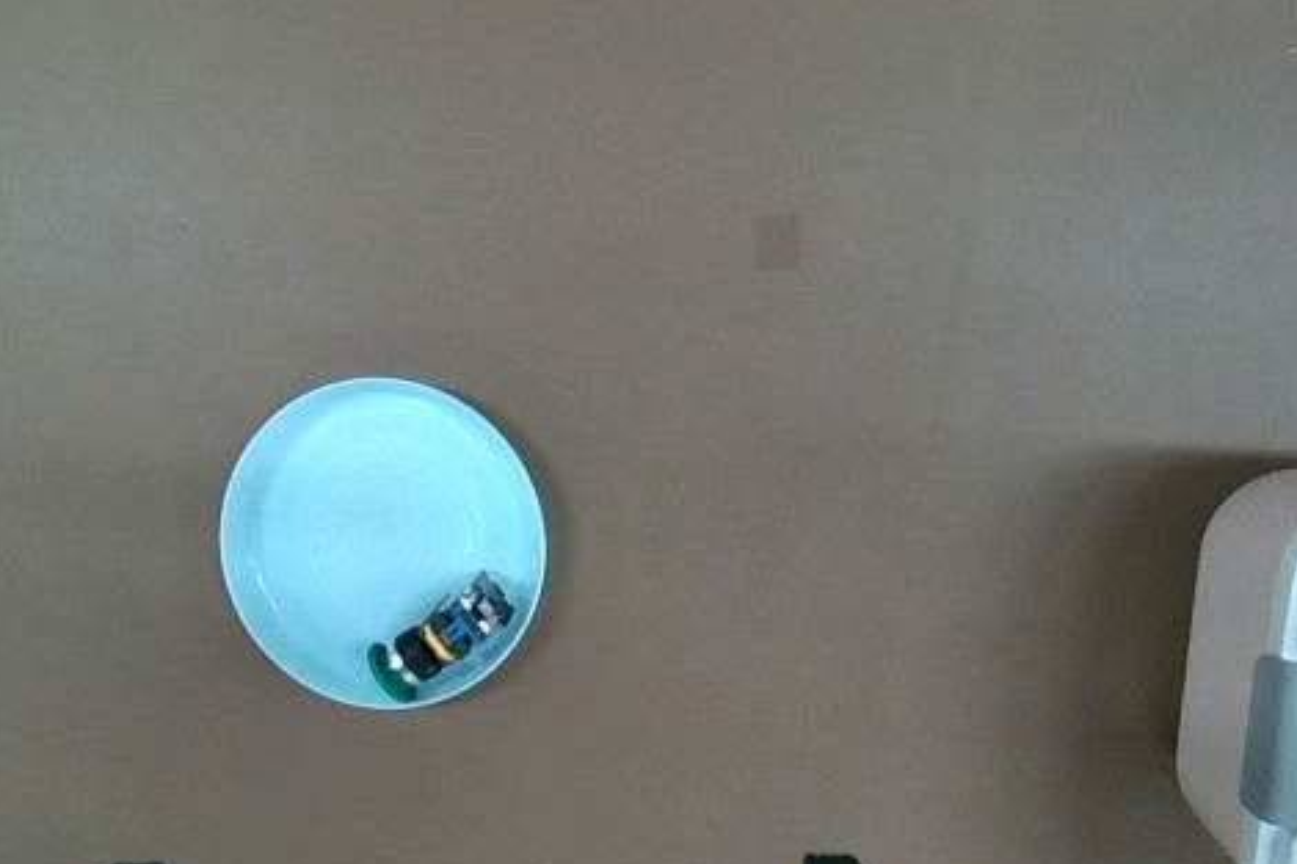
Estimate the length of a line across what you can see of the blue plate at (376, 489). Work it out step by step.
Real size ≈ 18.2 cm
Edges: (383, 379), (383, 708)
Size in the image = 708 - 379 = 329 px
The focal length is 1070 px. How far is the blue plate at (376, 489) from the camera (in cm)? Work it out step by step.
Depth = focal length × real size / size in the image = 1070 × 18.2 / 329 = 59.2 cm
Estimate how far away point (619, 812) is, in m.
0.60
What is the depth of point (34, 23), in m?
0.60
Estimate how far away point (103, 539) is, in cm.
62.4
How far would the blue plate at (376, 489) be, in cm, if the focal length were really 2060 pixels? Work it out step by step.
Depth = focal length × real size / size in the image = 2060 × 18.2 / 329 = 114.0 cm
